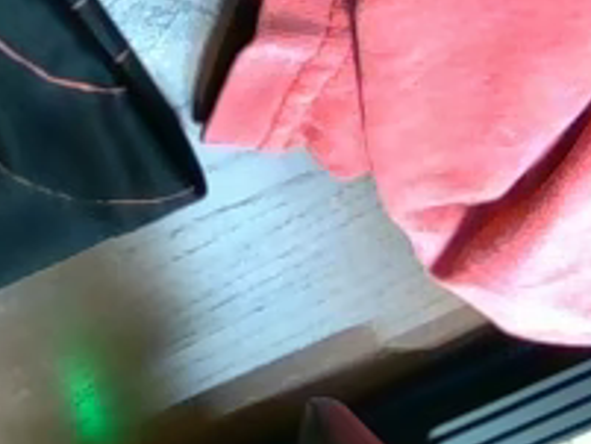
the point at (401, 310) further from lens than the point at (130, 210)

Yep.

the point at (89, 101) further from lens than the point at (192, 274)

Nope.

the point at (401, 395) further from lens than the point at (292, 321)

Yep.

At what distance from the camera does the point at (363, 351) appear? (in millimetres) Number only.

288

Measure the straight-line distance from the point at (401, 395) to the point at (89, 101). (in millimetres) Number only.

175

